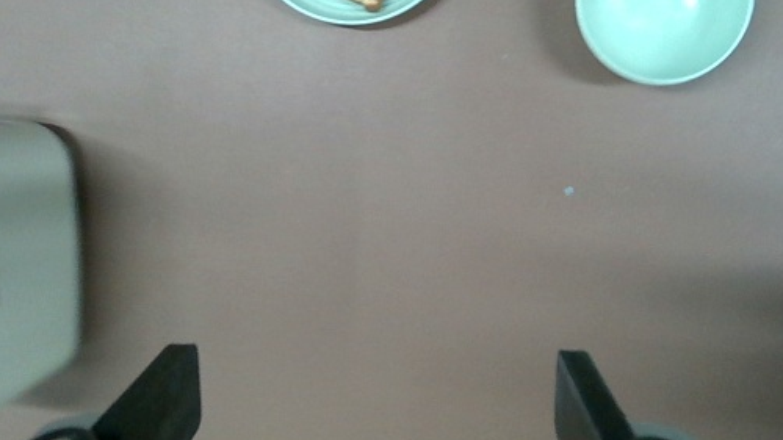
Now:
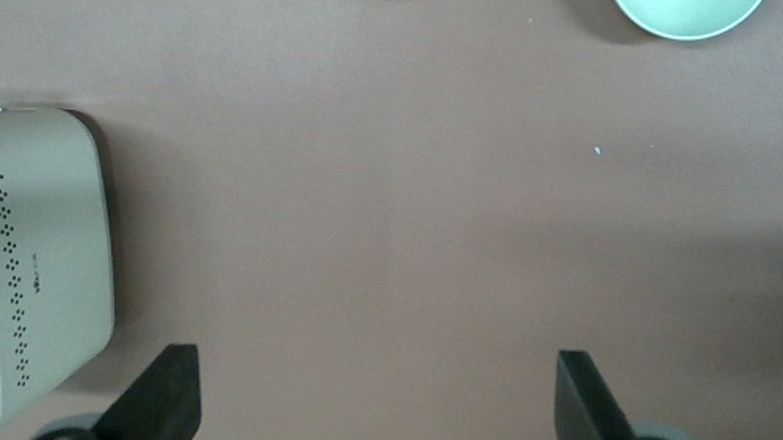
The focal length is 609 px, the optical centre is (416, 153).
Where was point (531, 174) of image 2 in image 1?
[500, 211]
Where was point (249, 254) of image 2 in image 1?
[216, 276]
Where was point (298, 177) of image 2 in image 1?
[267, 202]
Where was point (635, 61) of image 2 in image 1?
[609, 102]
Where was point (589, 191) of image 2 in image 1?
[558, 232]
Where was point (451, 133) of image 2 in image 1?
[421, 166]
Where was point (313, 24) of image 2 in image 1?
[289, 51]
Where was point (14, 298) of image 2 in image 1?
out of view
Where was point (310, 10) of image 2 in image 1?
[287, 37]
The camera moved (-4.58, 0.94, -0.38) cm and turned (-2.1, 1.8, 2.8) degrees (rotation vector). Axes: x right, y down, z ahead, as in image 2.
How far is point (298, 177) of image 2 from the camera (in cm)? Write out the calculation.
In image 1: (267, 202)
Lens distortion: small
Without the rotation = (267, 202) rotated by (2.1, -1.8, -2.8) degrees = (249, 188)
Parallax in x = 249 - 298 = -49 px
Pixels from centre = 249 - 416 = -167 px
Depth = (focal length × move right - pixels from centre × move ahead) / parallax = (609 × (-4.58) - (-167) × (-0.38)) / (-49) = (-2789.22 - 63.46) / (-49) = -2852.68 / (-49) = 58.2 cm
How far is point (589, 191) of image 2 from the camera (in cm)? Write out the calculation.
In image 1: (558, 232)
Lens distortion: small
Without the rotation = (558, 232) rotated by (2.1, -1.8, -2.8) degrees = (541, 202)
Parallax in x = 541 - 589 = -48 px
Pixels from centre = 541 - 416 = 125 px
Depth = (focal length × move right - pixels from centre × move ahead) / parallax = (609 × (-4.58) - 125 × (-0.38)) / (-48) = (-2789.22 - (-47.5)) / (-48) = -2741.72 / (-48) = 57.1 cm
